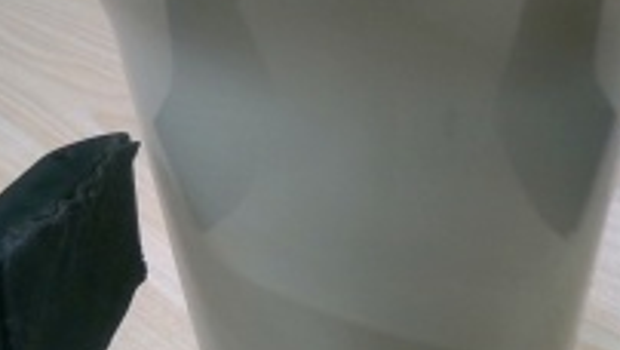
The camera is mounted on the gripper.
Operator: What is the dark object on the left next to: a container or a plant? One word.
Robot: Container
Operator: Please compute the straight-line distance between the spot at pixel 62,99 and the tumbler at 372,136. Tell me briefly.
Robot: Looks like 310 millimeters.
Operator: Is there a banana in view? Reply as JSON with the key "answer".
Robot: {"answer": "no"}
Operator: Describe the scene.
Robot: A large, pale, smooth container that narrows toward the bottom fills most of the view, with darker grey patches on its left and right sides. A dark, rough-edged object is at the left, and a light wood-grain surface shows behind them.
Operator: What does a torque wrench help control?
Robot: How tightly a bolt is turned
